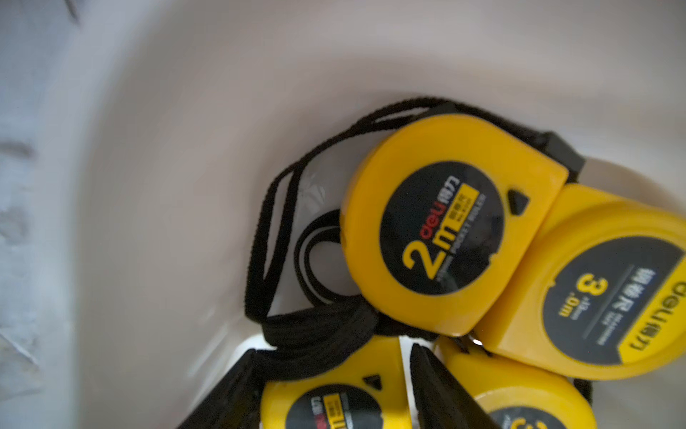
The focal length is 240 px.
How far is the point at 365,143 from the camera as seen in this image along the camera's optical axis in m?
0.087

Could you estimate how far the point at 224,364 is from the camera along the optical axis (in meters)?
0.116

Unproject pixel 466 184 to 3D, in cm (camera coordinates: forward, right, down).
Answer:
(6.5, 3.4, -1.0)

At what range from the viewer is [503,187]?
2.59 inches

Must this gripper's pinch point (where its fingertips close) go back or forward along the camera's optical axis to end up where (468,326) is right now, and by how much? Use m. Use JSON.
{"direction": "back", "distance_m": 0.022}

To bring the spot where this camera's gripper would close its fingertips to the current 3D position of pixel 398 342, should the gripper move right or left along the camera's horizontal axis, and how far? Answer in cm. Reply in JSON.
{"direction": "right", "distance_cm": 1.9}

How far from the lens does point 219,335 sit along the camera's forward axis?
0.112 m

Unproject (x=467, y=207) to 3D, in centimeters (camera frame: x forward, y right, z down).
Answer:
(6.6, 3.5, -0.4)

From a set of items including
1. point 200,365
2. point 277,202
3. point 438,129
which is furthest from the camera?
point 200,365

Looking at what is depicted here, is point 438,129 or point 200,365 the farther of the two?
point 200,365

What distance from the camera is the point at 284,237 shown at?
97mm

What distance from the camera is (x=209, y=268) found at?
10.3cm

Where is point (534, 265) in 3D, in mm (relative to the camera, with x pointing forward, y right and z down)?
(71, 58, 11)

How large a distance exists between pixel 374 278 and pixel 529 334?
53 mm

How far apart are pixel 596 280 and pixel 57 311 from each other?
0.211m

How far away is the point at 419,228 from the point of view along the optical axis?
0.217 ft

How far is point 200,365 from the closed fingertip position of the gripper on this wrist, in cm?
7.2

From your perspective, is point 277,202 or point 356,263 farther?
point 277,202

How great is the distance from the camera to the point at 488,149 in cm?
6.4

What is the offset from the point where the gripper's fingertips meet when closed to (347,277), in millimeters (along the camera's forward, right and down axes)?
(5, 3, -29)

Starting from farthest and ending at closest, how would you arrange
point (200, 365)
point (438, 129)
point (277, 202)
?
point (200, 365) > point (277, 202) > point (438, 129)

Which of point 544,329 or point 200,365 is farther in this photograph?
point 200,365

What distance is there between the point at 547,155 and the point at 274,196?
9.1 centimetres

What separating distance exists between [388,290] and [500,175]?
42 millimetres

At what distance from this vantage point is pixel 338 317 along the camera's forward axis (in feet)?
0.255

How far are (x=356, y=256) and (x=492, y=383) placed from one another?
6.6cm

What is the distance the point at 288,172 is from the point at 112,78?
68 mm
